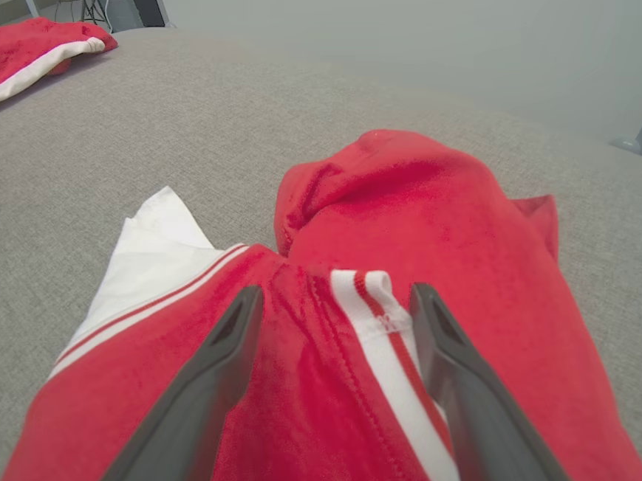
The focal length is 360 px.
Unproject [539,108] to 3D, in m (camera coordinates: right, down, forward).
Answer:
(0.305, -0.184, 0.503)

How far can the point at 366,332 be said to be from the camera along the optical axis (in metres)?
0.11

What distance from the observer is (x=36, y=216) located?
0.703 feet

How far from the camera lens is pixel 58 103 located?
0.32 metres

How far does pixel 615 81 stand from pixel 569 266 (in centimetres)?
42.0

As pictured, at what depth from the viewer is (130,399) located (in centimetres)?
10.5

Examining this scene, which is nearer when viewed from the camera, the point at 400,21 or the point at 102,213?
the point at 102,213

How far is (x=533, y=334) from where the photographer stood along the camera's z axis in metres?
0.11

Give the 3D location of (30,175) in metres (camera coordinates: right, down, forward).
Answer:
(-0.193, -0.043, 0.245)

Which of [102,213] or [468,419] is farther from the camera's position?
[102,213]

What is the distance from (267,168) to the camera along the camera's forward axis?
22.7cm

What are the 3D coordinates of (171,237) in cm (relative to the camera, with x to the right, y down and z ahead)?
(-7.4, -0.1, 18.3)

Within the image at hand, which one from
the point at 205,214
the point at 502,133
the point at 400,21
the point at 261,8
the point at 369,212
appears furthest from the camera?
the point at 261,8

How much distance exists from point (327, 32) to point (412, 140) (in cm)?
58.6

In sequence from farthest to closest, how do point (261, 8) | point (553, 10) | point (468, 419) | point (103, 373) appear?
point (261, 8) > point (553, 10) > point (103, 373) > point (468, 419)

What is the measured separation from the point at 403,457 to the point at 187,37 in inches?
19.95

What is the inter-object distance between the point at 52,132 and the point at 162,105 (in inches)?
3.30

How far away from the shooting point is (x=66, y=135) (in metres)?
0.28

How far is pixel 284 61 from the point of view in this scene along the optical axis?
377 millimetres

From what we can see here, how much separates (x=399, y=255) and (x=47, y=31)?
46.3cm

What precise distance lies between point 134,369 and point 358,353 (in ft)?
0.23

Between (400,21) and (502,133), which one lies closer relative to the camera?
(502,133)

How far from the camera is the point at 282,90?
1.030ft
